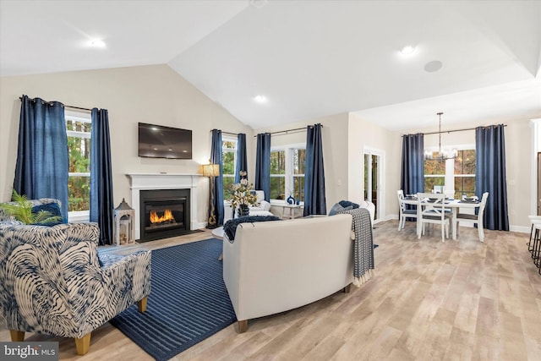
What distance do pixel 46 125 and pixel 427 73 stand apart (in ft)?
19.5

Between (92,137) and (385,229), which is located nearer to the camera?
(92,137)

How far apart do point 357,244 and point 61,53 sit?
4.21m

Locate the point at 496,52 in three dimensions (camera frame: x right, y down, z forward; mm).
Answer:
(3003, -1695, 3449)

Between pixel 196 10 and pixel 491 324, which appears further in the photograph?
pixel 196 10

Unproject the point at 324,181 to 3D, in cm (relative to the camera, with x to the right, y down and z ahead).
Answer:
(117, 2, 568)

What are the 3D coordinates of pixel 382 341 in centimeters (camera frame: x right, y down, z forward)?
(82, 118, 190)

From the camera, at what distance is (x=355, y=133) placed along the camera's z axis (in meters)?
5.64

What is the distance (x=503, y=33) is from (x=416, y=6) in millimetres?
1159

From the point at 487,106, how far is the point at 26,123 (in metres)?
7.89

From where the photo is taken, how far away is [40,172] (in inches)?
156

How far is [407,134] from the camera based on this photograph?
7.14 meters

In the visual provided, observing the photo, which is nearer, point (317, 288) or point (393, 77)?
point (317, 288)

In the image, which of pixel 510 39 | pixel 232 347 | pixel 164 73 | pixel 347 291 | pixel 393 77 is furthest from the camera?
pixel 164 73

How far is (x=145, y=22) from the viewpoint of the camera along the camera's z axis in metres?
3.08

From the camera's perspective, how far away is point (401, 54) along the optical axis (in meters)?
3.75

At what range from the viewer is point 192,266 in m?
3.49

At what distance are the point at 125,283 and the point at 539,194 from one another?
293 inches

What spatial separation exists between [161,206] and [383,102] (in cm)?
488

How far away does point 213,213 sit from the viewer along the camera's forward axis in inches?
240

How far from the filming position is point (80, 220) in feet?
14.8

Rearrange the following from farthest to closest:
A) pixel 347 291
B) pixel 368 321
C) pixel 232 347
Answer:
pixel 347 291 > pixel 368 321 > pixel 232 347

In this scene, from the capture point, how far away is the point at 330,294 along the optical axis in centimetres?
246
